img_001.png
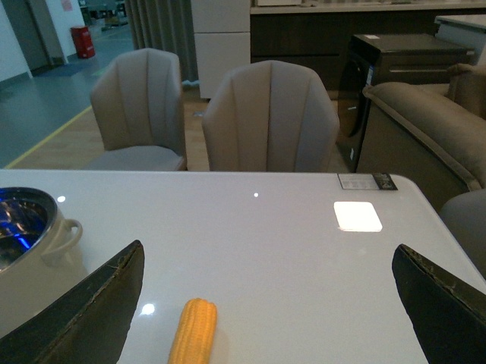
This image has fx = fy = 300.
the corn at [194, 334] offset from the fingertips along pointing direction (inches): 6
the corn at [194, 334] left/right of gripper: left
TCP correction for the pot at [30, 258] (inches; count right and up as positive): (-11, -8)
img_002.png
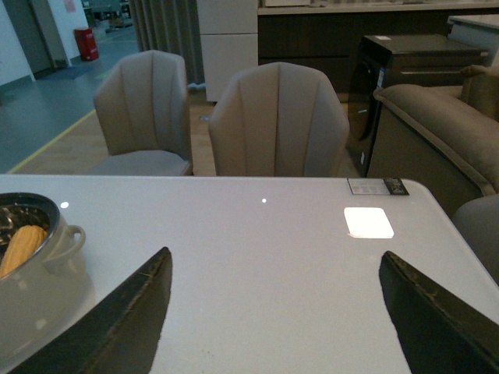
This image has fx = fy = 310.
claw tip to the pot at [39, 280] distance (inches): 16
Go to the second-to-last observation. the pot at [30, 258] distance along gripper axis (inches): 8
